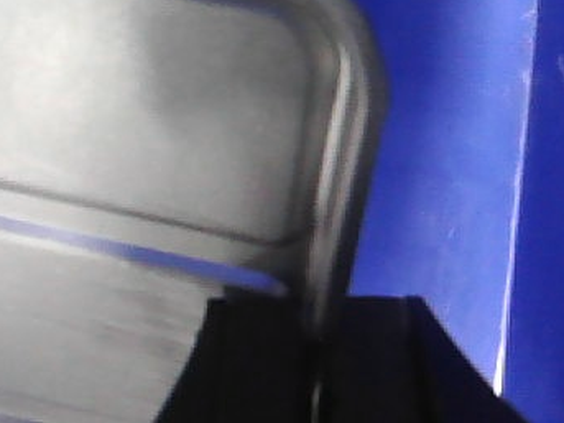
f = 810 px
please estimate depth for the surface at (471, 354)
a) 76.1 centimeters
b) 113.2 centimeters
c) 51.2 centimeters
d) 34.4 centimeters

d

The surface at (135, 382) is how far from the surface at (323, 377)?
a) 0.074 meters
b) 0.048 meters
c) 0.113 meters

b

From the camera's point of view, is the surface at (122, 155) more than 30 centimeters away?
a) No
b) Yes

a

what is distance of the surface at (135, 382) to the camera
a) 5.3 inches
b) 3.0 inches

a

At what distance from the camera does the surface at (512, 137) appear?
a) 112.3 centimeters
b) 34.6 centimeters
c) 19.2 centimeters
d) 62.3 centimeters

b

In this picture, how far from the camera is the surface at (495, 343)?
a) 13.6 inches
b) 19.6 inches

a

